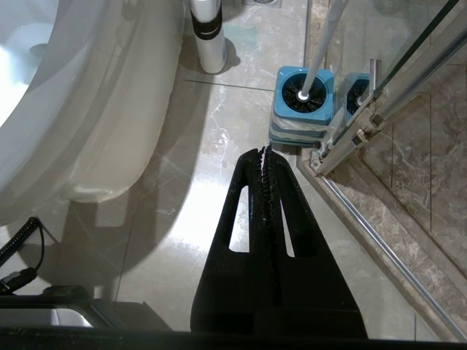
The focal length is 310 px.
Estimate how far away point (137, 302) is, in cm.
61.7
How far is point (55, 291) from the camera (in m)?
0.553
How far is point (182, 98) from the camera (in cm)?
70.4
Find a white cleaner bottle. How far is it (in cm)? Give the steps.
Pixel: (207, 43)
Edge pixels: (196, 37), (223, 34)
Apparent size = sqrt((223 - 196)**2 + (37 - 34)**2) = 27 px
Actual size ~ 5.4 cm
Distance = focal length * actual size / apparent size = 310 * 5.4 / 27 = 62.0 cm
